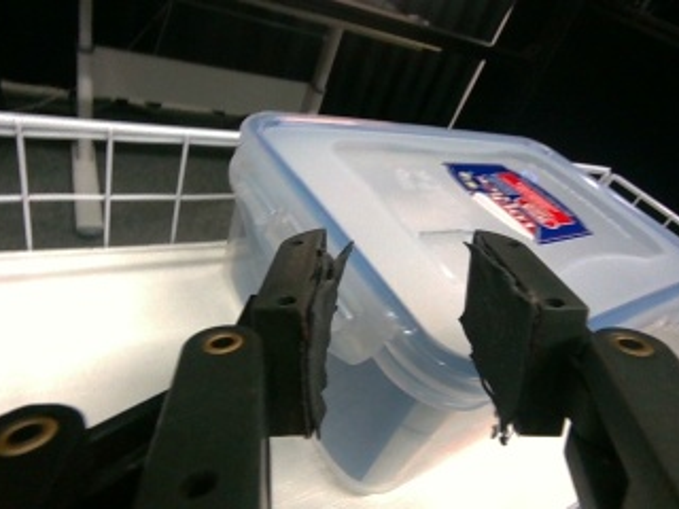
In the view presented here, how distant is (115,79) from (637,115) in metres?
1.50

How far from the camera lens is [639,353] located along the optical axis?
6.6 centimetres

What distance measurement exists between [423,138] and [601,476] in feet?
0.89

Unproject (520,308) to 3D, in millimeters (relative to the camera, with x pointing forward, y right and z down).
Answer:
(78, 31, 9)

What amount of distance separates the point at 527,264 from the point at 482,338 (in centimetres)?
1.8

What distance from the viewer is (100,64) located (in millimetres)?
1446

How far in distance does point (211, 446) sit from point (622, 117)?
1.33 metres

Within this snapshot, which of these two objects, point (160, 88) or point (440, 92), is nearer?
point (160, 88)

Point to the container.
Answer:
[438,200]

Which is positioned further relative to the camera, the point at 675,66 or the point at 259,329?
the point at 675,66

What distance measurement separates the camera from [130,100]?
152.4 centimetres

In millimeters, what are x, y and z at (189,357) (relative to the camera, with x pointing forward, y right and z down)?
(68, -22, 15)

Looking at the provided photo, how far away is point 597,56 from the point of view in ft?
3.81

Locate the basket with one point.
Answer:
(66, 168)

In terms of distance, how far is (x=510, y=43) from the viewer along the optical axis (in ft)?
4.51

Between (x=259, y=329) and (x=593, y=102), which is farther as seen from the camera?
(x=593, y=102)

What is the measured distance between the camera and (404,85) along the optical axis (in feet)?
6.71

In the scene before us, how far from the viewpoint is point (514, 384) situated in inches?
3.14

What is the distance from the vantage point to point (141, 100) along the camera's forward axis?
153.2cm
